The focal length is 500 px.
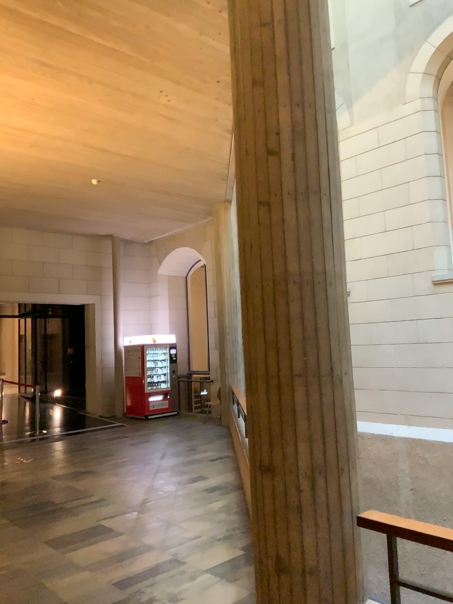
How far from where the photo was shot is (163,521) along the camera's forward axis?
15.5ft

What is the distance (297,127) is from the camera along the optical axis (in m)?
2.41

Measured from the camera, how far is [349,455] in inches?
90.7

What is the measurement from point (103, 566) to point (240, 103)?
3.52 m

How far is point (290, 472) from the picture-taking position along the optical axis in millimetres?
2266

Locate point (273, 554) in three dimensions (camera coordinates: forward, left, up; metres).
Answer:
(2.29, -0.22, -1.18)

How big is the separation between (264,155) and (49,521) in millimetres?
4174

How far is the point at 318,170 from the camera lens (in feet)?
7.91

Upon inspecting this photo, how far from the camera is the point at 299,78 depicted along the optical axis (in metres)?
2.44

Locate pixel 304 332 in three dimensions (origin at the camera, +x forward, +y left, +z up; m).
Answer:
(2.31, -0.36, -0.17)

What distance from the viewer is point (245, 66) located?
2.56 m

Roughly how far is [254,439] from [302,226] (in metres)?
1.04

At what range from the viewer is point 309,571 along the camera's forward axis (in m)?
2.21

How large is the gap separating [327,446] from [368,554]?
68 centimetres

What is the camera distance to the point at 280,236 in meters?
2.37

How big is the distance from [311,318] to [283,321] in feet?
0.43

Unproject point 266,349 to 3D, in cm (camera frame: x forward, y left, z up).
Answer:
(239, -20, -26)
